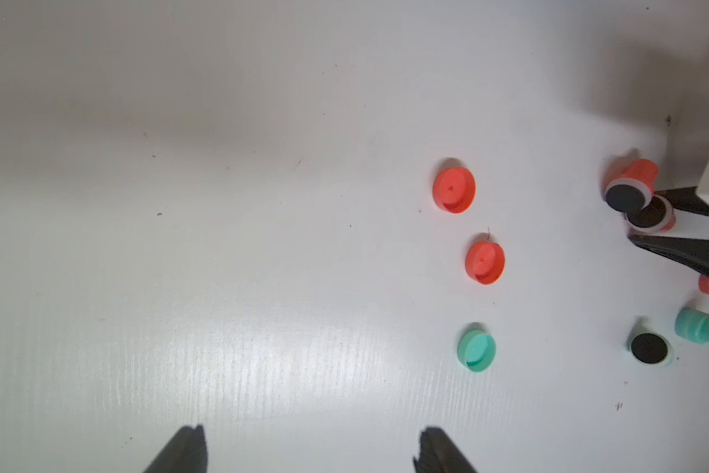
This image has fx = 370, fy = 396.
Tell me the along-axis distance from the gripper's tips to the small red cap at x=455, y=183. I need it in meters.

0.157 m.

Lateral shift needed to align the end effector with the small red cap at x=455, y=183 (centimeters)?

Right 8.9 cm.

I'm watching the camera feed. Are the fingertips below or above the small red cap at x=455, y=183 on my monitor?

Below.

